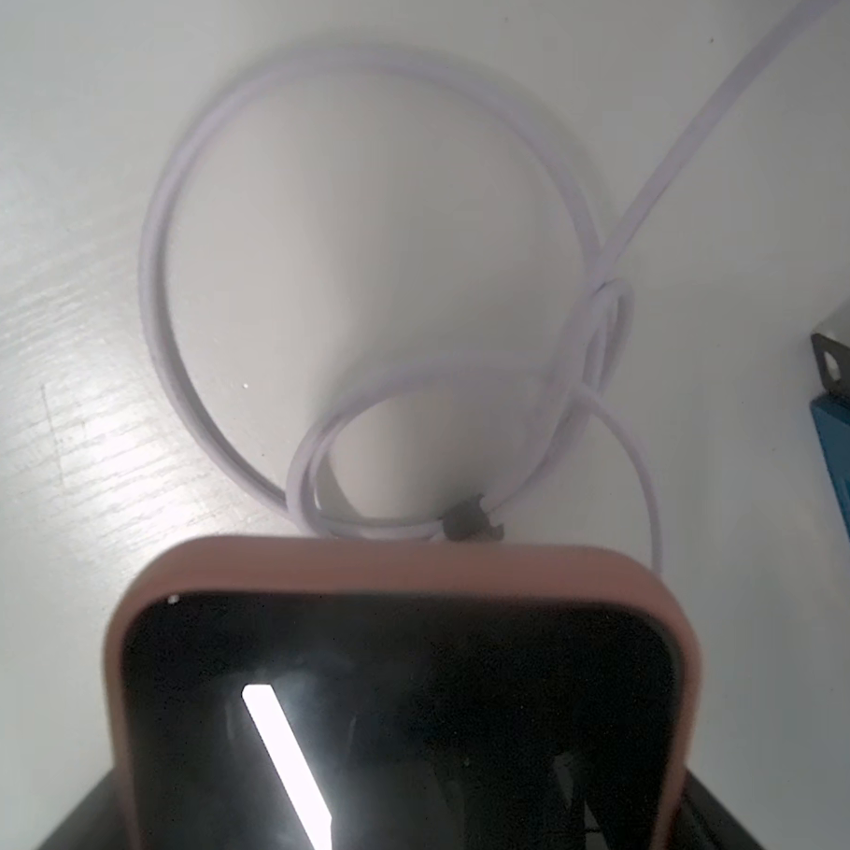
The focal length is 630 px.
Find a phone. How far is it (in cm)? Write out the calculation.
Position in the image: (403, 726)
Opposite edges: (116, 765), (684, 765)
Apparent size = 684 − 116 = 568 px
True size ≈ 7.3 cm
Depth = focal length × true size ÷ apparent size = 630 × 7.3 ÷ 568 = 8.1 cm
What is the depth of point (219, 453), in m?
0.171
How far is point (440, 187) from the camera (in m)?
0.150
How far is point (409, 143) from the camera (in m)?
0.146
